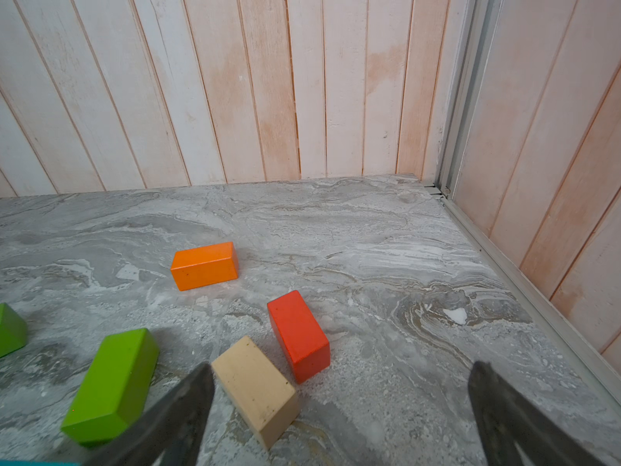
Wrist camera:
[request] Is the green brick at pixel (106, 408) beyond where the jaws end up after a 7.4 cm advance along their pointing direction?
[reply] no
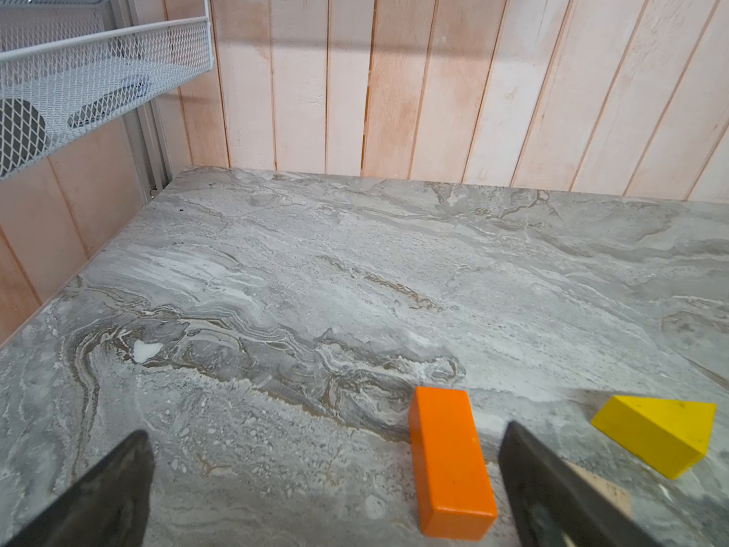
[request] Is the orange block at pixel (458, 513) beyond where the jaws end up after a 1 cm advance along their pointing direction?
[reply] yes
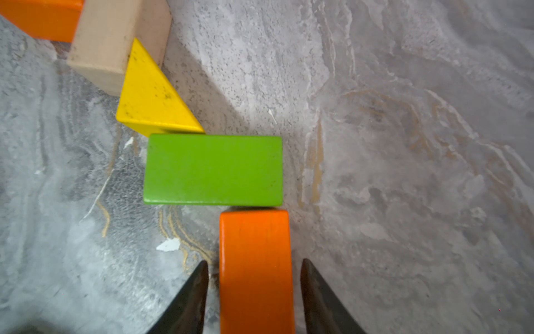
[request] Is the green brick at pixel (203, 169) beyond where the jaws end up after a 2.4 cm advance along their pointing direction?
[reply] no
